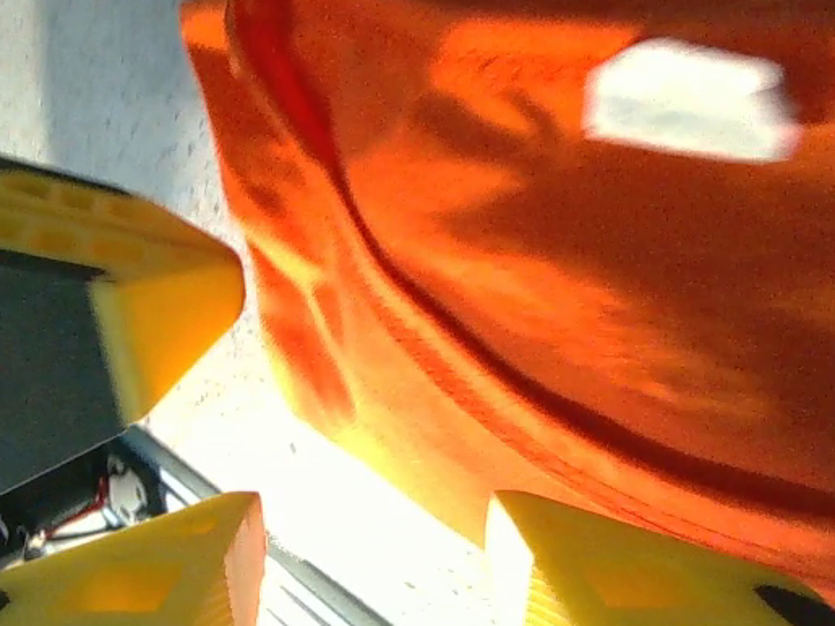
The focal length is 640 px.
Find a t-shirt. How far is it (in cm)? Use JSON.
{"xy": [574, 265], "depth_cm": 11.4}
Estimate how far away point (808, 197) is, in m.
0.088
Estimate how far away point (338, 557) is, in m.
0.275
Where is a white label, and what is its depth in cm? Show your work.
Location: (688, 101)
Edges: (588, 83), (791, 113)
Span in the image = sqrt((791 - 588)^2 + (113 - 83)^2) = 205 px
Real span ≈ 2.7 cm
Depth = focal length * real span / span in the image = 640 * 2.7 / 205 = 8.4 cm
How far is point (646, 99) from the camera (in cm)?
9.1
